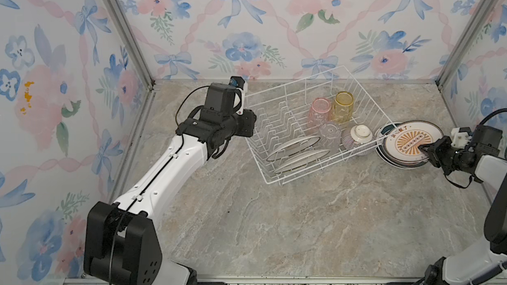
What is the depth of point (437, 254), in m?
0.825
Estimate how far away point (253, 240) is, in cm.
84.5
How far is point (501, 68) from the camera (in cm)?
93.4
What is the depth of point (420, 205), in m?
0.910
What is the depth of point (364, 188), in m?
0.947
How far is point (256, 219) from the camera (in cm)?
88.5
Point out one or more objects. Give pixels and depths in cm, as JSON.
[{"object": "clear glass cup", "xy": [327, 138], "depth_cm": 93.2}, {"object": "pink glass cup", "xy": [320, 112], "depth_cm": 98.8}]
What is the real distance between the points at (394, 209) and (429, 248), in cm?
13.0
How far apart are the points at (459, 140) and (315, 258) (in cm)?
52.7
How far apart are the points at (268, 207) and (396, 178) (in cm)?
41.4
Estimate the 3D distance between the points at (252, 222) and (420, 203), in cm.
50.5
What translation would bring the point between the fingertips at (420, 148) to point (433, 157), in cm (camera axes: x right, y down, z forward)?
-0.6, 1.6, -9.2
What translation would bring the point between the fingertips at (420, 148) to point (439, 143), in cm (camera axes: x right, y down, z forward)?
0.6, -2.5, -9.9
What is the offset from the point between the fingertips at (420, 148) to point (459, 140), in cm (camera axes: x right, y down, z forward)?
7.7, -3.1, -7.3
